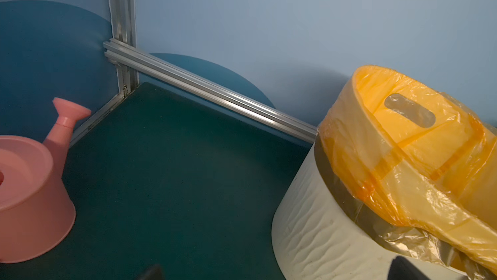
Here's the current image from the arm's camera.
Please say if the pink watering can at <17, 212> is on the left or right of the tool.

Hmm, left.

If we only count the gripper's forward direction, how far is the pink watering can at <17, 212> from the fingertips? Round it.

About 0.12 meters, forward only.

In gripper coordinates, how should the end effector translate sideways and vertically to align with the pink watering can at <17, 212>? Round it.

Shift 0.26 meters to the left and 0.07 meters down.

